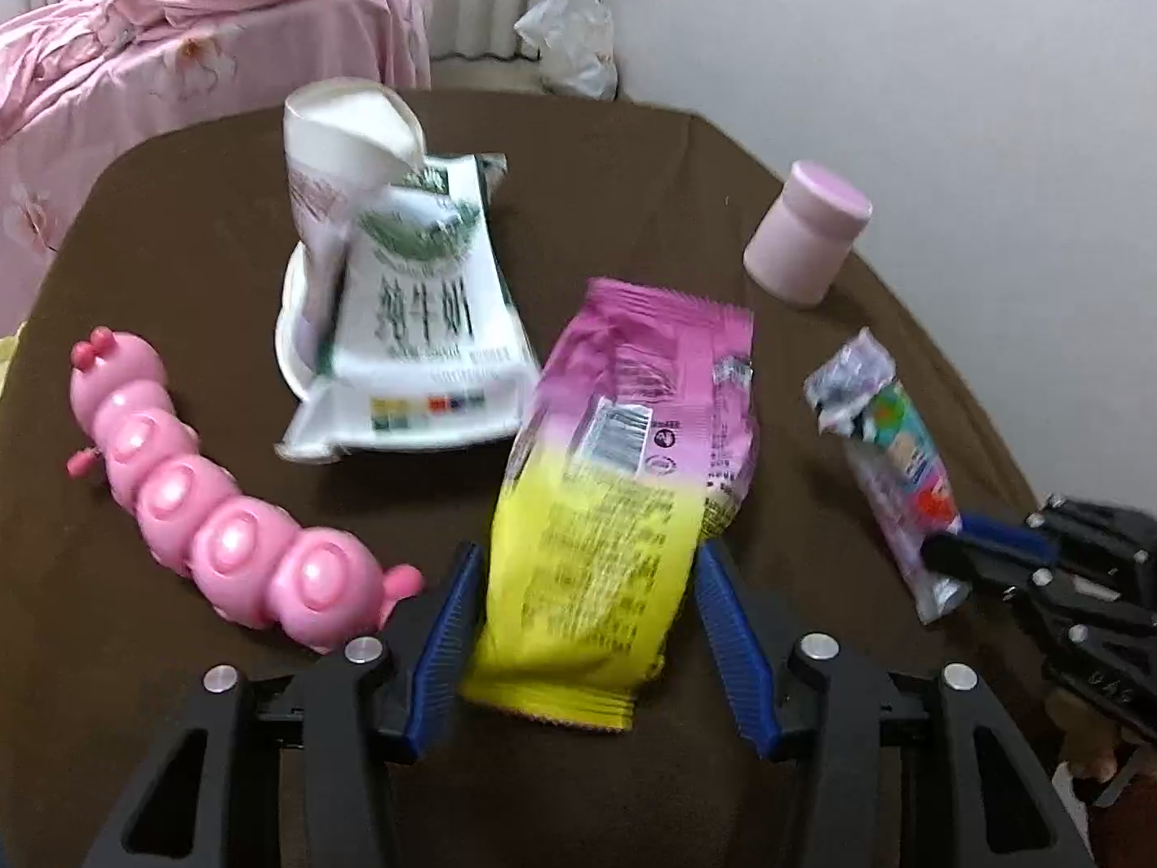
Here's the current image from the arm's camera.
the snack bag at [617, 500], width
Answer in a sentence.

A grasp on the snack bag at [617, 500] requires a jaw opening of about 4.8 cm.

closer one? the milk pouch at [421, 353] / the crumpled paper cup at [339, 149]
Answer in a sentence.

Looking at the milk pouch at [421, 353] and the crumpled paper cup at [339, 149], what sits nearer the lens is the crumpled paper cup.

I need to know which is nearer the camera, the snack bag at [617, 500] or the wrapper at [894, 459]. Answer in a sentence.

Looking at the snack bag at [617, 500] and the wrapper at [894, 459], what sits nearer the lens is the snack bag.

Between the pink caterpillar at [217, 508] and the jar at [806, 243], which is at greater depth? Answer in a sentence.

When the pink caterpillar at [217, 508] and the jar at [806, 243] are compared by camera distance, the farther is the jar.

